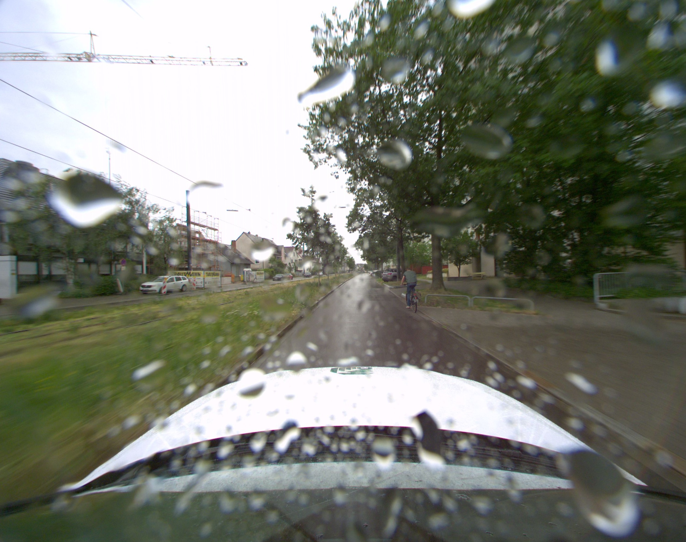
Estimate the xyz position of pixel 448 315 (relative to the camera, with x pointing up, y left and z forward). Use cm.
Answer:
(-151, -335, 852)

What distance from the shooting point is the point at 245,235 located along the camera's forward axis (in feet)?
215

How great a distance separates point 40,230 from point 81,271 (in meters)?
7.38

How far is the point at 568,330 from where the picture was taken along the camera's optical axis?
237 inches

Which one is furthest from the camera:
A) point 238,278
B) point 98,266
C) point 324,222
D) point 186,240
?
point 238,278

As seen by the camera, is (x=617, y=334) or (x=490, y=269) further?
(x=490, y=269)

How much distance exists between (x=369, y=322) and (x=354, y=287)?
1528cm

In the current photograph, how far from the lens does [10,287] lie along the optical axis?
735 inches

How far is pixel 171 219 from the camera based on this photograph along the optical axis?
92.9ft

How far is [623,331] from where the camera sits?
577 centimetres

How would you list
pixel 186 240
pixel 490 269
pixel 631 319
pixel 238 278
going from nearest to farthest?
pixel 631 319
pixel 490 269
pixel 186 240
pixel 238 278

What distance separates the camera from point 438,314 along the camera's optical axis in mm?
8810

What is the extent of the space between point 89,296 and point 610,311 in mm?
29790

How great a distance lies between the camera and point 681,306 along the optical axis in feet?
30.2

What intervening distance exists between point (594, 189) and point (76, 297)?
31152mm

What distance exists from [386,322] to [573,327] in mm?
4638

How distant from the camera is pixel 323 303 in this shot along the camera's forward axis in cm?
1170

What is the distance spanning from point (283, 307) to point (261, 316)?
105 centimetres

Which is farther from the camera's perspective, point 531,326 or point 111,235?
point 111,235

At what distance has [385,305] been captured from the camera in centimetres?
1145

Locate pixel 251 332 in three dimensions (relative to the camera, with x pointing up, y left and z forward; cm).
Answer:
(-126, 194, 518)

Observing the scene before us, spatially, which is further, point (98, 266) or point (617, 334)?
point (98, 266)

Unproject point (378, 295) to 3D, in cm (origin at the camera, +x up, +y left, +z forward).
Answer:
(-161, -195, 1626)
